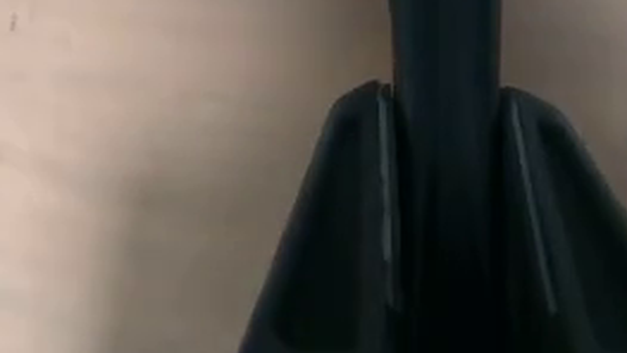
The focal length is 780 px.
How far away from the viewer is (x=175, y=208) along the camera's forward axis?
0.142m

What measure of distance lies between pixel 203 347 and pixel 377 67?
0.192ft

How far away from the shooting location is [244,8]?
0.150m

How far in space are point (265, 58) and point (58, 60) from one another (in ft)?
0.126

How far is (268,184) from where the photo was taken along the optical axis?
142 millimetres

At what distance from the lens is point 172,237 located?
14.0 cm

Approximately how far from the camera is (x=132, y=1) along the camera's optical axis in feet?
0.497

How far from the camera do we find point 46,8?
15.1 centimetres

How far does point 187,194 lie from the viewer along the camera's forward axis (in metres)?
0.143

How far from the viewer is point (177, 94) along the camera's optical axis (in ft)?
0.484

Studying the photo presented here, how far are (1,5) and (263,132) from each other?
0.056m

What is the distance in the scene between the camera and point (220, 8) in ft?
0.493

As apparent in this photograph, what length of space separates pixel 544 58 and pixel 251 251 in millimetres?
66

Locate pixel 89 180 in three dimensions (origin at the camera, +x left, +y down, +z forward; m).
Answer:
(0.040, 0.000, 0.144)

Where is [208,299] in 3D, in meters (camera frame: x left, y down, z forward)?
(0.018, 0.021, 0.137)

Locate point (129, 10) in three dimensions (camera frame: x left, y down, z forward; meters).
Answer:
(0.035, -0.032, 0.151)
